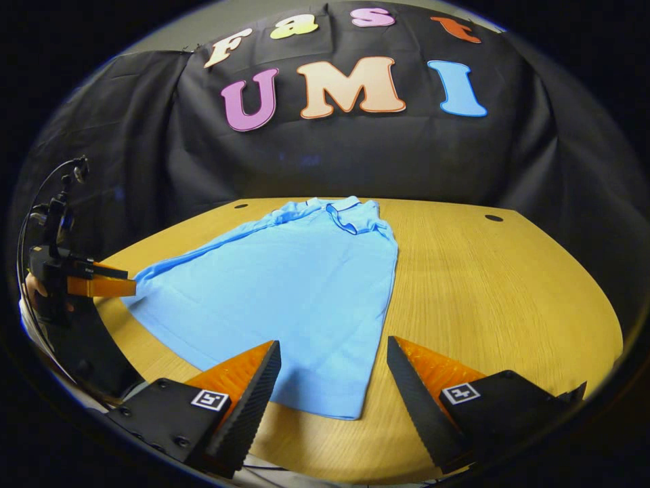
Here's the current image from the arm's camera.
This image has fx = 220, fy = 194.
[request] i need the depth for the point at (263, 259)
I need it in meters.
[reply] 0.367 meters
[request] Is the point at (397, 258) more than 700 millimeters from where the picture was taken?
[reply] No
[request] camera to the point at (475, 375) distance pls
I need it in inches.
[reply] 2.8 inches
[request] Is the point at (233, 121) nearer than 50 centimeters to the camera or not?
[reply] No
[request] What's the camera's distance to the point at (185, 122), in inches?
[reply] 29.8 inches
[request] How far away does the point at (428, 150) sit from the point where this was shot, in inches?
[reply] 23.8 inches
